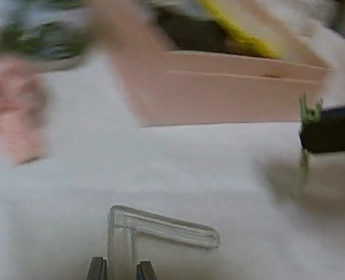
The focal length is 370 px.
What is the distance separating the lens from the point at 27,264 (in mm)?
172

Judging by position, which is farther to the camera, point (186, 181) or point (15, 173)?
point (186, 181)

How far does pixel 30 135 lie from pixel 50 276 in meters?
0.09

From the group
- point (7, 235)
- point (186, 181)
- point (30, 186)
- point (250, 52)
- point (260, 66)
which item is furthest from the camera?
point (250, 52)

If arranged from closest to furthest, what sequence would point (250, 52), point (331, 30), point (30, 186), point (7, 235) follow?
point (7, 235) < point (30, 186) < point (250, 52) < point (331, 30)

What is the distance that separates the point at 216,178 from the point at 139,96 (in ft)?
0.29

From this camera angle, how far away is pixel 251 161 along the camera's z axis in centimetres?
29.9

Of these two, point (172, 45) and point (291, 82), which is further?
point (291, 82)

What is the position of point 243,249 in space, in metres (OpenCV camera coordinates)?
(0.047, 0.070, 0.228)

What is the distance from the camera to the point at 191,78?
26.7cm

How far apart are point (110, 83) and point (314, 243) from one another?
0.703 ft

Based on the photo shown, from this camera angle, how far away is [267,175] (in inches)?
11.55

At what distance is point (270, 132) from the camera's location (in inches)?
13.45

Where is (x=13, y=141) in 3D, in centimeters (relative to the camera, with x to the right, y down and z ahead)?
(-9.7, -0.1, 21.0)

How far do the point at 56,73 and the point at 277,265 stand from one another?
0.766 ft

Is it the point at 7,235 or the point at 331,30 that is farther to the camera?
the point at 331,30

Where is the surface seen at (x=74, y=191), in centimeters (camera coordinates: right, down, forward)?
(-6.0, 3.1, 21.8)

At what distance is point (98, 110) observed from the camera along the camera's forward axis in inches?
11.18

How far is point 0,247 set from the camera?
0.17 meters

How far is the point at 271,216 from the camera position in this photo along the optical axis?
10.20 inches

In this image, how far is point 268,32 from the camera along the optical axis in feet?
1.33

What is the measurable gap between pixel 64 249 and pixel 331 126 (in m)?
0.16

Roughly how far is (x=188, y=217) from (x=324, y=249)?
0.375ft
